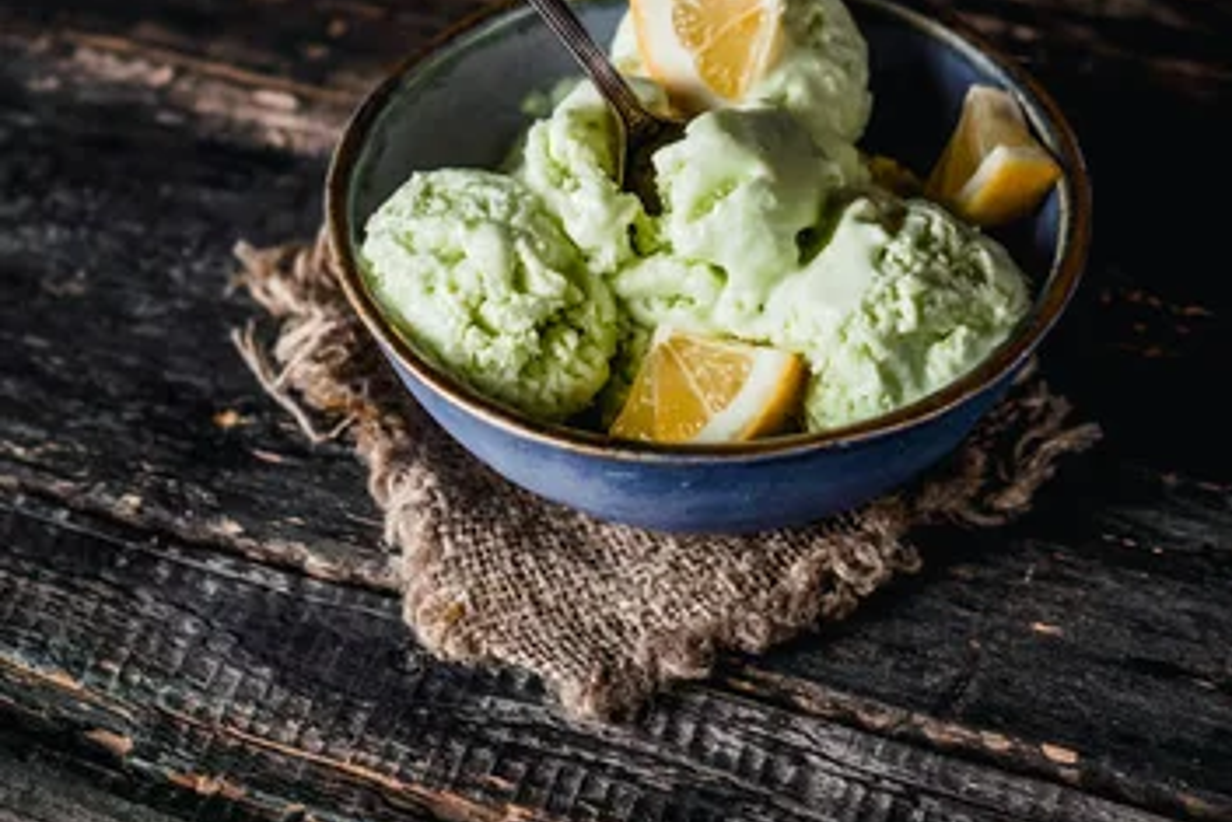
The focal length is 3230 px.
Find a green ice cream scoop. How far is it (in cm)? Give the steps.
Position in the image: (894, 309)
Edge pixels: (806, 358), (1002, 250)
Apparent size = √((1002 - 806)² + (358 - 250)²) = 224 px
Actual size ≈ 4.2 cm
Distance = focal length × actual size / apparent size = 3230 × 4.2 / 224 = 60.6 cm
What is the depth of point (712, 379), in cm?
60.9
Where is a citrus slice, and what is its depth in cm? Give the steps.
Position in the image: (708, 393)
Edge pixels: (624, 404), (799, 383)
Apparent size = √((799 - 624)² + (404 - 383)²) = 176 px
Actual size ≈ 3.3 cm
Distance = focal length × actual size / apparent size = 3230 × 3.3 / 176 = 60.6 cm
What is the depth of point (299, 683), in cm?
62.5
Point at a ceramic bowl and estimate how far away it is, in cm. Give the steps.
Position in the image: (698, 477)
Edge pixels: (327, 211), (1048, 323)
Apparent size = √((1048 - 327)² + (323 - 211)²) = 730 px
Actual size ≈ 14.4 cm
Distance = focal length × actual size / apparent size = 3230 × 14.4 / 730 = 63.7 cm
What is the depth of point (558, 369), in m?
0.62
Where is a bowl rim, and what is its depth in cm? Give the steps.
Position in the image: (761, 449)
Edge pixels: (334, 253), (1083, 267)
Apparent size = √((1083 - 334)² + (267 - 253)²) = 749 px
Actual size ≈ 14.2 cm
Distance = focal length × actual size / apparent size = 3230 × 14.2 / 749 = 61.2 cm
